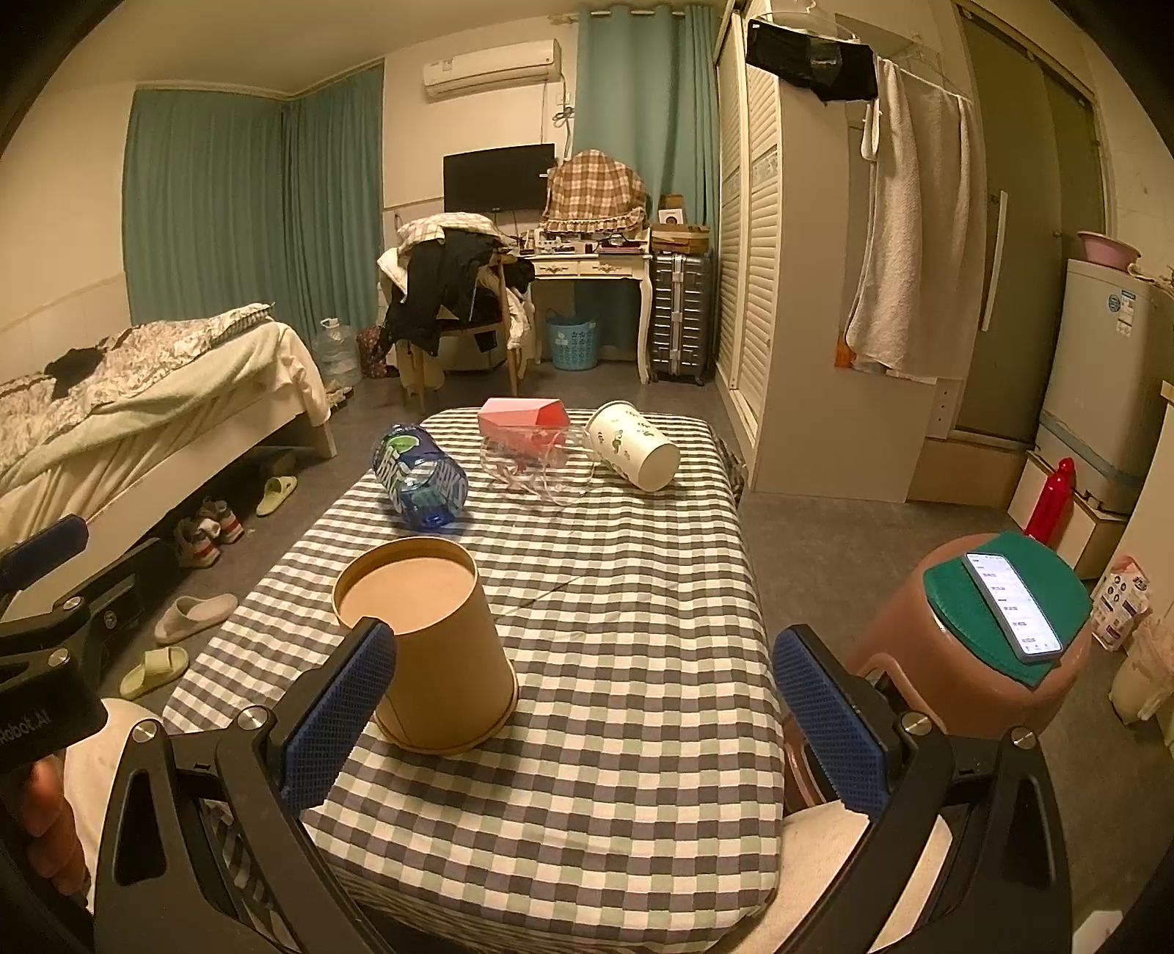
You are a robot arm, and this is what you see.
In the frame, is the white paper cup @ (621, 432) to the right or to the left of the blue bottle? right
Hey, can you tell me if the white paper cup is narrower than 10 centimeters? Yes
